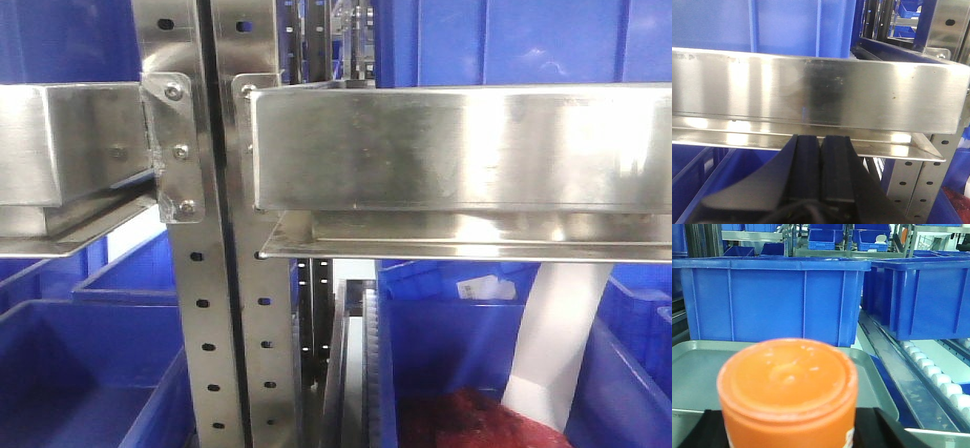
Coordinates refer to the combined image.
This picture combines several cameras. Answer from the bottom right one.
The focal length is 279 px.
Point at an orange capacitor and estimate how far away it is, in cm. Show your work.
Location: (788, 394)
Edge pixels: (723, 417), (855, 417)
Size in pixels = 855 − 723 = 132 px
Real size ≈ 4.0 cm
Depth = focal length × real size / size in pixels = 279 × 4.0 / 132 = 8.5 cm
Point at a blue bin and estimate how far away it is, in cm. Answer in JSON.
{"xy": [772, 297], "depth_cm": 51.4}
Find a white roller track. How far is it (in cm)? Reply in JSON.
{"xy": [941, 382], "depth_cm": 44.7}
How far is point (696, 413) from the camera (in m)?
0.30
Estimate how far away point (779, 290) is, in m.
0.51
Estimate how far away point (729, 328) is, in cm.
54.2
